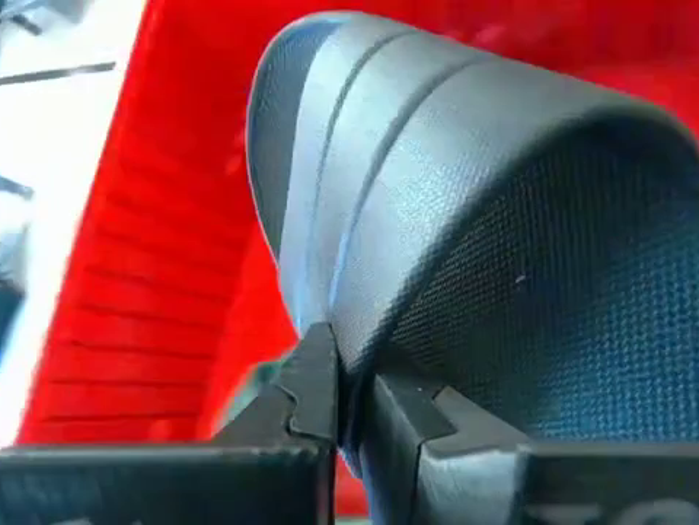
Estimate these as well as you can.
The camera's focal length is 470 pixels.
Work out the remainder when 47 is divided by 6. The remainder is 5.
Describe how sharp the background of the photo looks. Blurry and out of focus.
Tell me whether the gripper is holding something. Yes, the gripper is pinching a curved, textured grey item.
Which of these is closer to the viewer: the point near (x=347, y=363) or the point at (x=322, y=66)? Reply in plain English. the point near (x=347, y=363)
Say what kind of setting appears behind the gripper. There is a bright red plastic bin or tray behind it, with a white area to the left.
